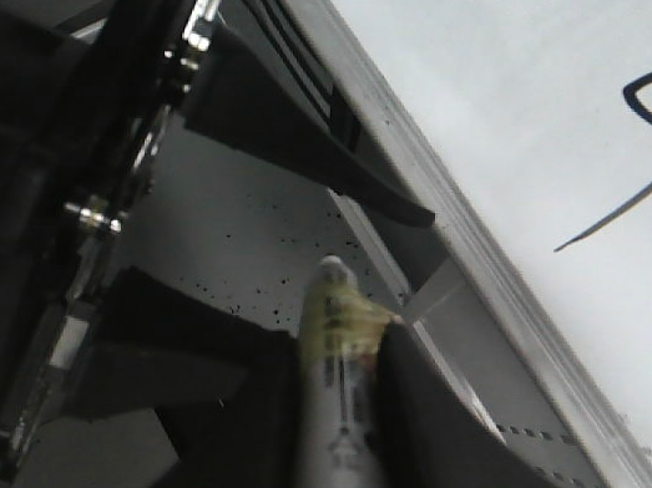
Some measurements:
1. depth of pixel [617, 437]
9.0 in
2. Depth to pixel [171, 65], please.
5.1 in
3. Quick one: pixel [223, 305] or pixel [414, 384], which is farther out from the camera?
pixel [223, 305]
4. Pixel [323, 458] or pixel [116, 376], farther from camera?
pixel [116, 376]
